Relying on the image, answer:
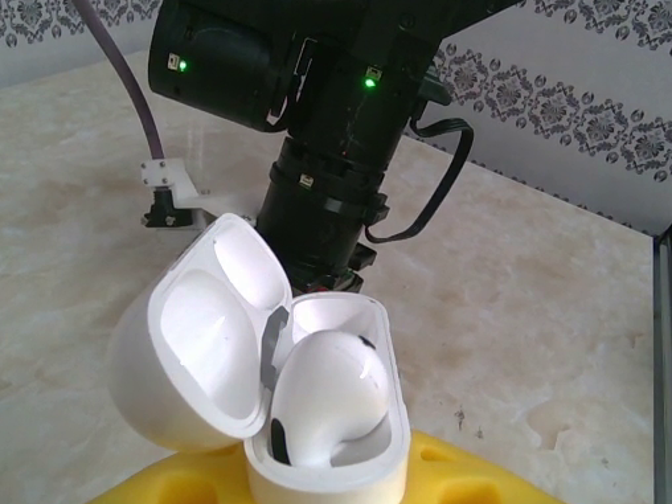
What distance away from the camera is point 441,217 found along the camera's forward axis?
1.787ft

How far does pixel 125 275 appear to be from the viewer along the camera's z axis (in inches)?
15.23

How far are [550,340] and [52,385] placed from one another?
0.369 metres

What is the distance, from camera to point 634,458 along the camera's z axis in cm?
35.0

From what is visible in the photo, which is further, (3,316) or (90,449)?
(3,316)

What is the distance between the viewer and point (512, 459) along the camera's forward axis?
330 mm

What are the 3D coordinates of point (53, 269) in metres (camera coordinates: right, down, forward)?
(-0.208, 0.013, 0.377)

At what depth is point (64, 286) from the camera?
1.201ft

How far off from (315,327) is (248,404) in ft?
0.122

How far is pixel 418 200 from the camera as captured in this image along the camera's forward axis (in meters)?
0.563

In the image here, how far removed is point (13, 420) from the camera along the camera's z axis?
0.923 feet

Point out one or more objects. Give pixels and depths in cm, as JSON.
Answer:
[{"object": "open charging case", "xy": [327, 472], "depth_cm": 6.0}]

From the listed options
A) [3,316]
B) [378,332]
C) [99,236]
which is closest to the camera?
[378,332]

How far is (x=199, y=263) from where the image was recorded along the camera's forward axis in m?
0.079

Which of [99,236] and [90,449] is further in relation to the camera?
[99,236]

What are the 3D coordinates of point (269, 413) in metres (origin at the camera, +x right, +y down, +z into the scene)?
(-0.009, 0.021, 0.068)

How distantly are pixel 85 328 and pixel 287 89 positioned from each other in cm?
21.4
